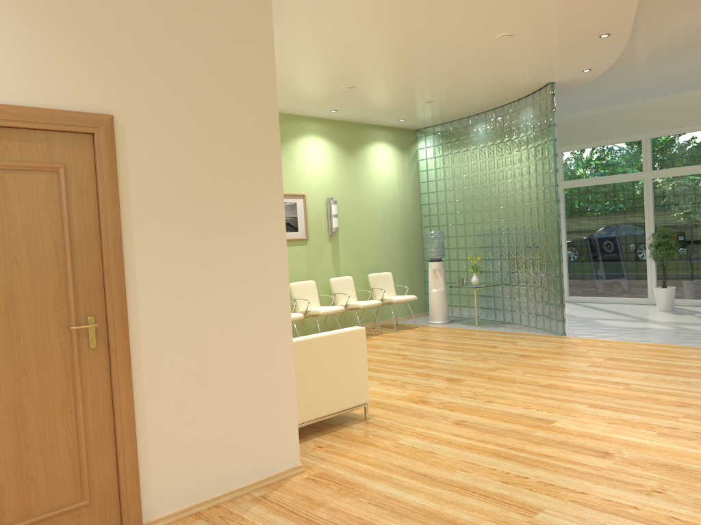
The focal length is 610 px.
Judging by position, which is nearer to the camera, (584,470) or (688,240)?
(584,470)

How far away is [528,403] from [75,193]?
3800 mm

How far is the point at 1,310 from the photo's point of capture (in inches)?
106

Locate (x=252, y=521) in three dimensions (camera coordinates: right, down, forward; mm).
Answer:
(-511, 1348, 3159)

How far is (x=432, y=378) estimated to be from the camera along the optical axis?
6104 millimetres

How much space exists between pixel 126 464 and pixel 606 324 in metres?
7.56

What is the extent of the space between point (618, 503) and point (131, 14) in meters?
3.54

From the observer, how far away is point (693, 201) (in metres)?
10.1

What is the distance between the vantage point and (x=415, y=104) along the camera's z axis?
8.77 metres

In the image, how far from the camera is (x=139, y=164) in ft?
10.2

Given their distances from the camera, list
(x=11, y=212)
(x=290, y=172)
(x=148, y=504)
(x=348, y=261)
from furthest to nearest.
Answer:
1. (x=348, y=261)
2. (x=290, y=172)
3. (x=148, y=504)
4. (x=11, y=212)

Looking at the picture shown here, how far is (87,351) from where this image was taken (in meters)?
2.93

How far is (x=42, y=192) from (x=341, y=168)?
7044mm

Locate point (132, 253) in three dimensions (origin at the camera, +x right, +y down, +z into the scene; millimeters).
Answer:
(-1107, -47, 3082)

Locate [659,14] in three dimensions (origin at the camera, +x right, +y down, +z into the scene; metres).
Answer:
(3.07, -2.47, 6.03)

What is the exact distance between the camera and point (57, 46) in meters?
2.85

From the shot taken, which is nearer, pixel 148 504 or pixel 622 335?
pixel 148 504

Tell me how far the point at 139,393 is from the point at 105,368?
228 mm

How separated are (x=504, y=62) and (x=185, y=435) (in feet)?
18.1

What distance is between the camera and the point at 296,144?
9.01m

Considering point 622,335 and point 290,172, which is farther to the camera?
point 290,172

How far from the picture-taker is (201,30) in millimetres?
3371

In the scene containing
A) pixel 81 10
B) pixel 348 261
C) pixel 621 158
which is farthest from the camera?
pixel 621 158
